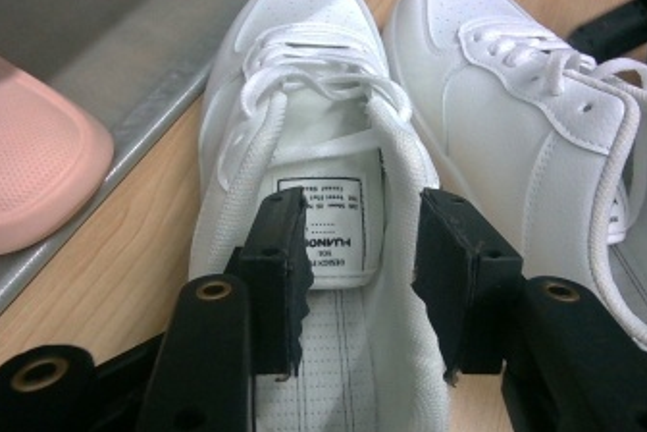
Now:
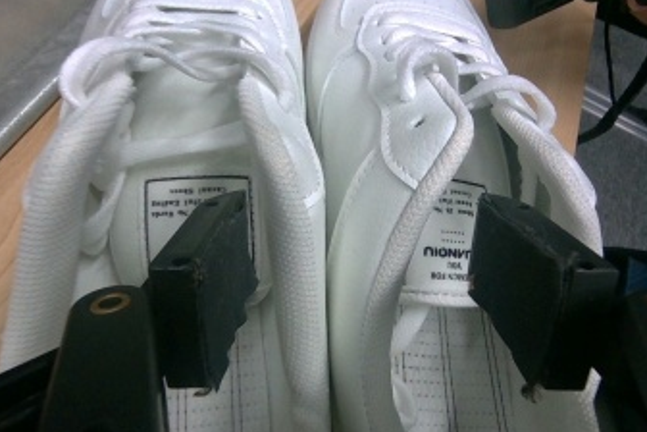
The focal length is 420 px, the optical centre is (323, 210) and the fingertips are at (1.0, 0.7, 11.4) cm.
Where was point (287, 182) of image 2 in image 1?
[420, 173]
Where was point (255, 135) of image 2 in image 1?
[393, 138]
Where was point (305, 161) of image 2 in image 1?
[427, 159]
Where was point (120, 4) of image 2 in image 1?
[252, 42]
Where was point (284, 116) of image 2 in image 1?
[404, 127]
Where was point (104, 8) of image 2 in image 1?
[236, 45]
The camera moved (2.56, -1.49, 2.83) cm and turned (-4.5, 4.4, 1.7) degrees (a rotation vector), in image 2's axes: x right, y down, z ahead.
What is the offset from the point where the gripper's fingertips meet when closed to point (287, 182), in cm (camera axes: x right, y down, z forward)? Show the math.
Match in image 1: (420, 173)
Lens distortion: small
Without the rotation = (420, 173) rotated by (4.5, -4.4, -1.7) degrees = (386, 138)
Disparity in x = 386 - 287 = 99 px
Pixels from centre = 386 - 323 = 63 px
Depth = (focal length * move right - pixels from centre * move ahead) / disparity = (420 * 2.56 - 63 * 2.83) / 99 = (1075.2 - 178.29) / 99 = 896.91 / 99 = 9.1 cm
Right of the camera = (x - centre x) * depth / focal length = (287 - 323) * 9.1 / 420 = -0.8 cm
Down from the camera = (y - centre y) * depth / focal length = (182 - 210) * 9.1 / 420 = -0.6 cm
Offset = (right, down, depth) - fingertips = (-0.8, -0.6, 9.1) - (1.0, 0.7, 11.4) = (-1.8, -1.3, -2.3) cm
Between the fingers? no
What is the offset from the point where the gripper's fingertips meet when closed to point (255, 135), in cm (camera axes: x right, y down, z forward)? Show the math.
Match in image 1: (393, 138)
Lens distortion: small
Without the rotation = (393, 138) rotated by (4.5, -4.4, -1.7) degrees = (358, 103)
Disparity in x = 358 - 255 = 103 px
Pixels from centre = 358 - 323 = 35 px
Depth = (focal length * move right - pixels from centre * move ahead) / disparity = (420 * 2.56 - 35 * 2.83) / 103 = (1075.2 - 99.05) / 103 = 976.15 / 103 = 9.5 cm
Right of the camera = (x - centre x) * depth / focal length = (255 - 323) * 9.5 / 420 = -1.5 cm
Down from the camera = (y - centre y) * depth / focal length = (135 - 210) * 9.5 / 420 = -1.7 cm
Offset = (right, down, depth) - fingertips = (-1.5, -1.7, 9.5) - (1.0, 0.7, 11.4) = (-2.5, -2.4, -1.9) cm
Between the fingers? no
